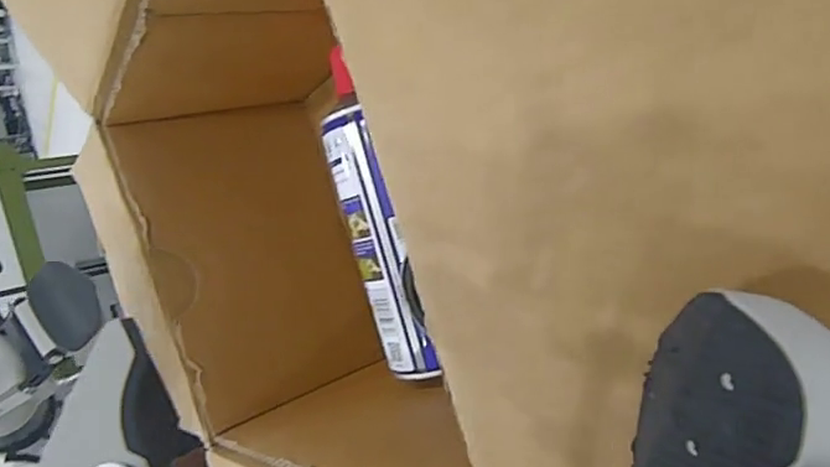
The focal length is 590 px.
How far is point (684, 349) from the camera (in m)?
0.093
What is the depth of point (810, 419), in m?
0.075
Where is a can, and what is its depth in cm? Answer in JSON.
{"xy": [375, 238], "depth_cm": 33.5}
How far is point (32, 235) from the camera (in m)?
1.548
